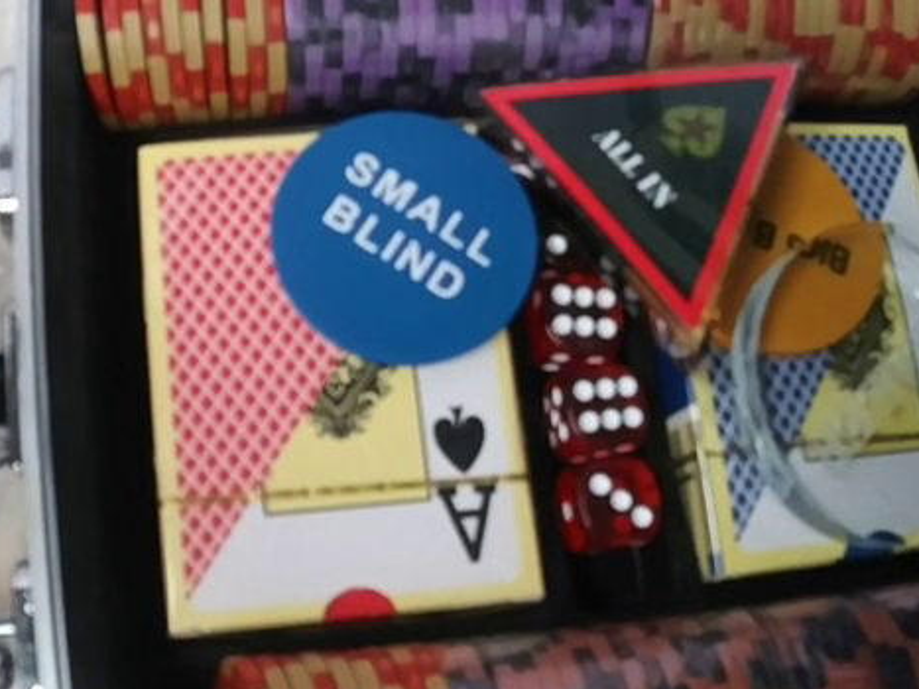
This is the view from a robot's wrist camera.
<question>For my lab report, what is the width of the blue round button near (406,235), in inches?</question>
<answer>1.9 inches wide.</answer>
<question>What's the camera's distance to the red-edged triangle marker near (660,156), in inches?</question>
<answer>6.8 inches, roughly.</answer>
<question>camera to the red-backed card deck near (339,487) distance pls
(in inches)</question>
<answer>Close to 6.8 inches.</answer>
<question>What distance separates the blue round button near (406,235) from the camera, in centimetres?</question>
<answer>Its depth is about 17.6 centimetres.</answer>
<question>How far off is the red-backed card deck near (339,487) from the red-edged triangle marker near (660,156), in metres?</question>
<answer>Close to 0.083 metres.</answer>
